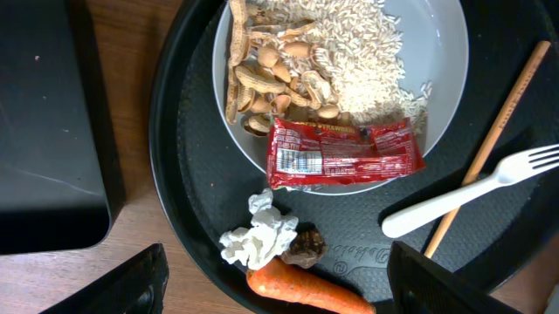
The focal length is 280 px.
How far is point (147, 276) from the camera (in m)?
0.081
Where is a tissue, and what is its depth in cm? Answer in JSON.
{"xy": [258, 240], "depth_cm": 22.7}
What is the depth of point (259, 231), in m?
0.221
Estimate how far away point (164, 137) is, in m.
0.215
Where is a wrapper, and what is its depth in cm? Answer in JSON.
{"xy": [340, 156], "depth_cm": 19.8}
